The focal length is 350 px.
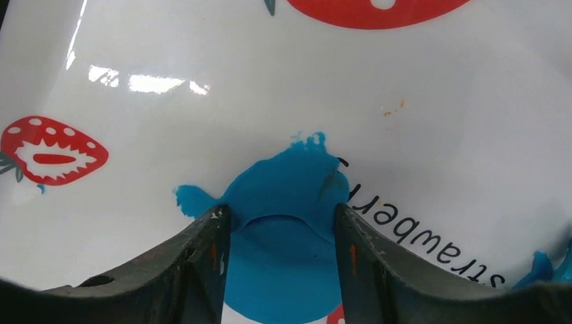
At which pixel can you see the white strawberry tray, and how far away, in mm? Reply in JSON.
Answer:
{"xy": [188, 56], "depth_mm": 124}

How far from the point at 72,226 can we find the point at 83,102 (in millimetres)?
59

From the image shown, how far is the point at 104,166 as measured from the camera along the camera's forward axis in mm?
142

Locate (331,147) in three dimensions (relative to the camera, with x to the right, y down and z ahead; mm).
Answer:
(18, -6, 138)

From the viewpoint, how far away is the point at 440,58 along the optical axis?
12.4cm

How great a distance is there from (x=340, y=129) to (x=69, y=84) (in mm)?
102

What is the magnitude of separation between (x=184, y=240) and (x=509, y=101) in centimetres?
12.5

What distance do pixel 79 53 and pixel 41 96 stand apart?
24 mm

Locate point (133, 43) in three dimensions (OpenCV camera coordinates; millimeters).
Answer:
(-53, -41, 123)

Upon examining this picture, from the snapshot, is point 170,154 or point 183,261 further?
point 170,154

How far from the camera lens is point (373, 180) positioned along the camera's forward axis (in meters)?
0.144

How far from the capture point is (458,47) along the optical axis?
12.2 centimetres

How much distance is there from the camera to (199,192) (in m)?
0.147

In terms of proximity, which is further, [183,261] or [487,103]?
[487,103]

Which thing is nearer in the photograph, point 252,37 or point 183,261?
point 183,261

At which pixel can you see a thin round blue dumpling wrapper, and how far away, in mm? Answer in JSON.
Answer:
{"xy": [281, 279], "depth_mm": 161}

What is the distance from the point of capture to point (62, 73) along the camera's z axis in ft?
0.419

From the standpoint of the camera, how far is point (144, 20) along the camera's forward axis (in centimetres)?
11.9

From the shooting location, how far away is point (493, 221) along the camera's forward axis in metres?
0.151
